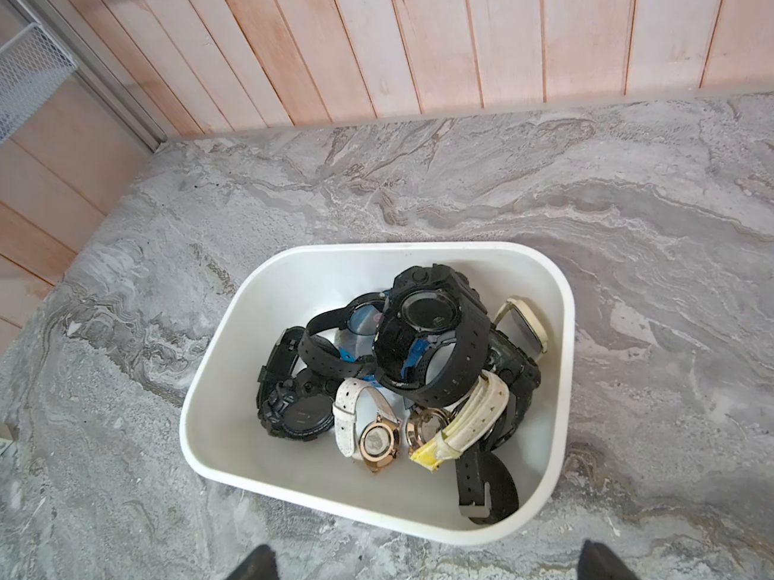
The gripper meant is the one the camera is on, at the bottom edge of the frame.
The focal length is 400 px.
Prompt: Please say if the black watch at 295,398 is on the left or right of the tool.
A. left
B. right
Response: A

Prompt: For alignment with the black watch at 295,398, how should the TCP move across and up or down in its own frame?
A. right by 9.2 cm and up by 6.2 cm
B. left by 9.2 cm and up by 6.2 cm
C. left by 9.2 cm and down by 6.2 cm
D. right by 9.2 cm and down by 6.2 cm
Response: C

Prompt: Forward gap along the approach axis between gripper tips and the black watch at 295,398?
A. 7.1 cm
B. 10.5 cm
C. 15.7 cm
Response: C

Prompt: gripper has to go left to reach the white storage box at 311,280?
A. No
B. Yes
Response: B

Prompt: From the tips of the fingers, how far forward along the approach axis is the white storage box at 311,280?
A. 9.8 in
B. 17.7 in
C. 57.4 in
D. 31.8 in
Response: A

